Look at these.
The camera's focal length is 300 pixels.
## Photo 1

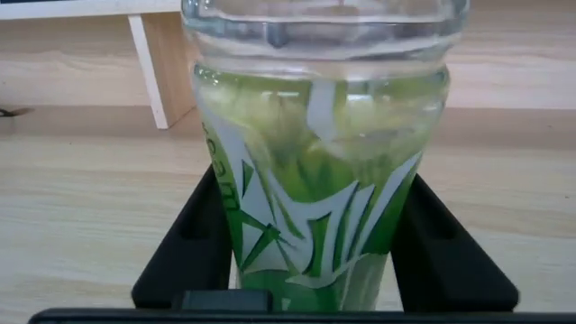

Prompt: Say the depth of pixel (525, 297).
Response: 8.1 in

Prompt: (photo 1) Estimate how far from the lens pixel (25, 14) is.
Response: 15.5 in

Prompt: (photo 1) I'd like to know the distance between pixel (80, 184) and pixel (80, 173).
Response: 1.2 in

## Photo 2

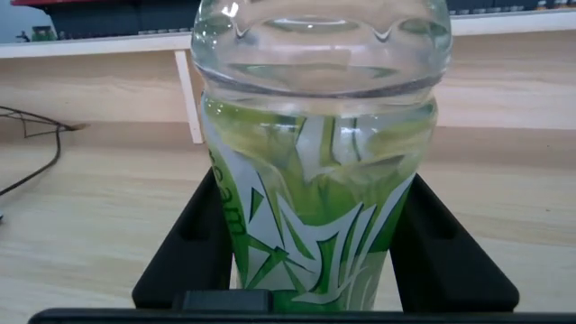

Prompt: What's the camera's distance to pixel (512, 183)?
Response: 14.6 in

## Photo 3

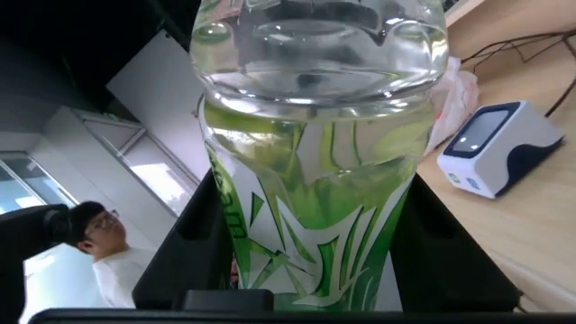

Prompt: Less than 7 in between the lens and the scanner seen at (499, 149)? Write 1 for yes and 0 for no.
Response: 0

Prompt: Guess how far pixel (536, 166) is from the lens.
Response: 14.9 in

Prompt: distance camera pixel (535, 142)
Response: 14.8 in

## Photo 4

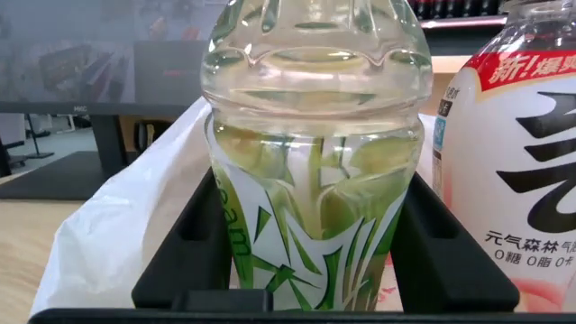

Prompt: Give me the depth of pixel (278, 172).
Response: 2.9 in

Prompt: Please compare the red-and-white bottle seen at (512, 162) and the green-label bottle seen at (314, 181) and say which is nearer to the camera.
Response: the green-label bottle

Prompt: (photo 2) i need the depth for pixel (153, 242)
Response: 12.9 in

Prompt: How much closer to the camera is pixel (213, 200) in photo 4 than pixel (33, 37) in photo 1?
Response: 17.1 in

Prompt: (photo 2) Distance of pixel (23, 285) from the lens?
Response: 11.3 in

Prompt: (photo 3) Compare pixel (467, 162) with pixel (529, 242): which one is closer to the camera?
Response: pixel (529, 242)

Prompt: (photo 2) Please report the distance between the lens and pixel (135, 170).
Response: 19.0 in

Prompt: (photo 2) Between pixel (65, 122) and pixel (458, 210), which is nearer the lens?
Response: pixel (458, 210)

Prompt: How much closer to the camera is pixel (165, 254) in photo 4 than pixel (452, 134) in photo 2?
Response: 16.2 in

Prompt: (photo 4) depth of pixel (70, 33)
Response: 17.0 in

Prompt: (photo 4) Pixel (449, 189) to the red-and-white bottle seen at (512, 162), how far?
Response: 1.1 in

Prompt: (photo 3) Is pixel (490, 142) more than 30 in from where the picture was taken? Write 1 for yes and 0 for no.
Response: 0

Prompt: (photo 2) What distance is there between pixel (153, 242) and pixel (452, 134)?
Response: 18.6 in

